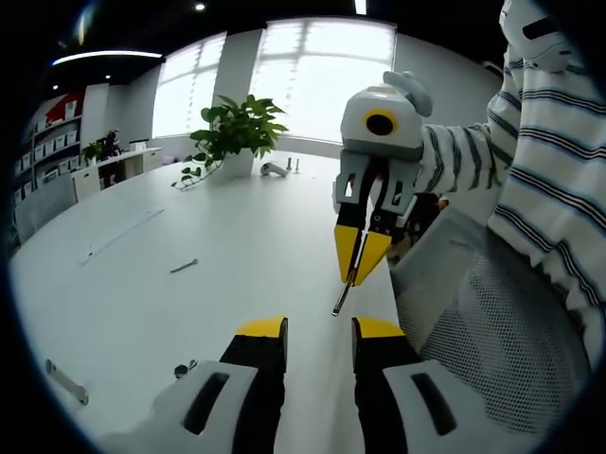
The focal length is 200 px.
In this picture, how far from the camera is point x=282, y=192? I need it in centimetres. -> 66.4 centimetres
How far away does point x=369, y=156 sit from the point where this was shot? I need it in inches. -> 7.3 inches
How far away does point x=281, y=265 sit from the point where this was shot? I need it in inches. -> 12.7 inches
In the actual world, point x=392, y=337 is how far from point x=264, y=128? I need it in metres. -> 0.797 metres
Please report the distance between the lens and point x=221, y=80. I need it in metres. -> 2.011 metres
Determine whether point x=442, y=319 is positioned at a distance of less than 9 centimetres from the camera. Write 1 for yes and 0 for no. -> 0
